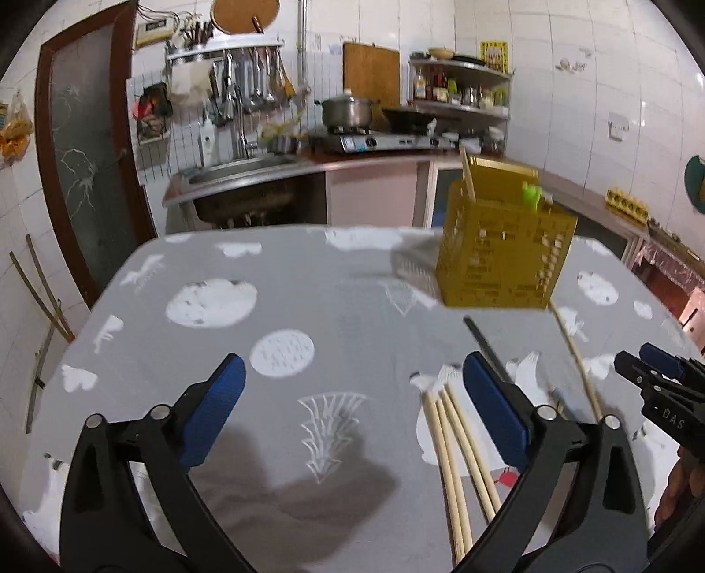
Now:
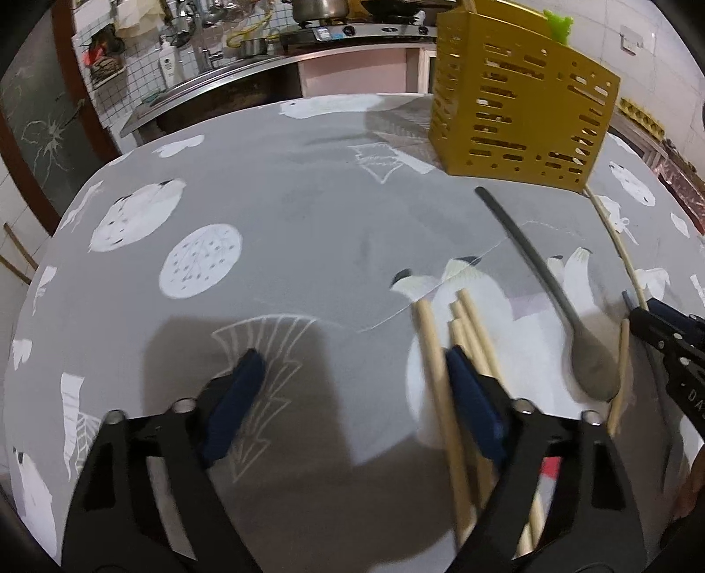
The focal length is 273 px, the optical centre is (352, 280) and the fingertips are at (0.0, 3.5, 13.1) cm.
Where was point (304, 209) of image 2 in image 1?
[354, 329]
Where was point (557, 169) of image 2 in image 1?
[524, 296]
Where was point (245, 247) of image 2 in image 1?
[316, 350]
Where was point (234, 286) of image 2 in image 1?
[311, 374]
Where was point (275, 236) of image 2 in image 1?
[336, 345]
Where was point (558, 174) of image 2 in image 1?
[525, 299]
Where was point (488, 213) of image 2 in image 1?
[470, 335]
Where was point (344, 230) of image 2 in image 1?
[380, 346]
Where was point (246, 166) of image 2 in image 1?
[307, 288]
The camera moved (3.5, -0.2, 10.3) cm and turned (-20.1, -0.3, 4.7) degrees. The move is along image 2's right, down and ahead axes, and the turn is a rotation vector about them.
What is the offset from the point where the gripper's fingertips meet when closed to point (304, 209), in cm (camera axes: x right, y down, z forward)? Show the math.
Match in image 1: (354, 329)
Lens distortion: small
Corrected for the turn = (354, 329) rotated by (20.1, 0.3, -4.7) degrees = (355, 232)
Parallax in x = 355 - 304 = 51 px
Pixels from centre = 355 - 352 = 3 px
Depth = (focal length × move right - pixels from centre × move ahead) / parallax = (273 × 3.5 - 3 × 10.3) / 51 = (955.5 - 30.9) / 51 = 924.6 / 51 = 18.1 cm
Right of the camera ≈ -3.3 cm
Down from the camera ≈ -4.9 cm
From the fingertips = (right, down, depth) - fingertips = (-3.3, -4.9, 18.1) - (0.0, 3.5, 13.1) = (-3.3, -8.4, 5.0) cm
Between the fingers? no
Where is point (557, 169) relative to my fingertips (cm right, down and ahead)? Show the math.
Match in image 1: (524, 296)
Lens distortion: too large to triangulate
Estimated depth ≈ 17.2 cm
Right of the camera ≈ 17.8 cm
Down from the camera ≈ -9.6 cm
From the fingertips = (right, down, depth) - fingertips = (17.8, -9.6, 17.2) - (0.0, 3.5, 13.1) = (17.8, -13.1, 4.1) cm
Between the fingers? no
